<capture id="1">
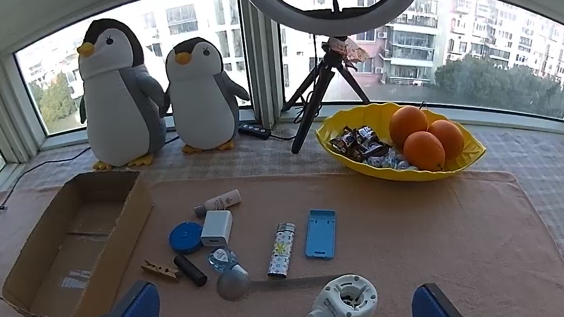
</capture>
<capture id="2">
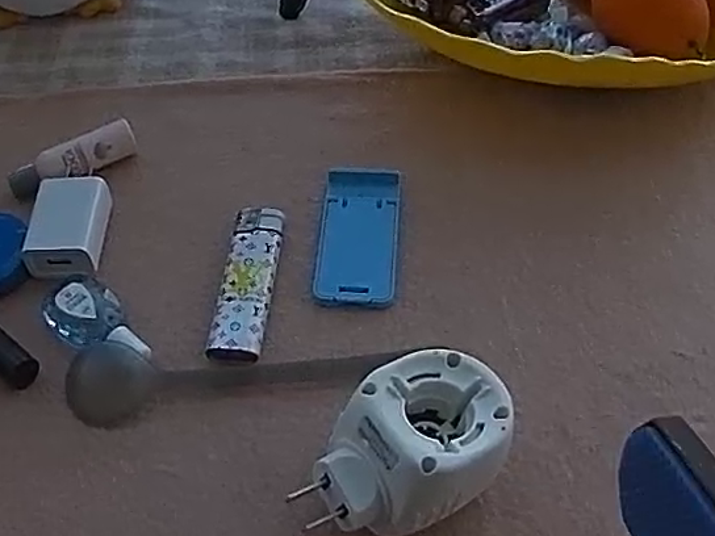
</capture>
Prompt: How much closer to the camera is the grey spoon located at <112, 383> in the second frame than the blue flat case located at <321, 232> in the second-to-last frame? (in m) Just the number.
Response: 0.067

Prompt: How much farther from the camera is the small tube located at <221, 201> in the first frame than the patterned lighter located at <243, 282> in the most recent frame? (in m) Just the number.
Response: 0.075

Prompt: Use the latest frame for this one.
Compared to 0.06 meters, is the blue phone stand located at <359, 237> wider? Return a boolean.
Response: false

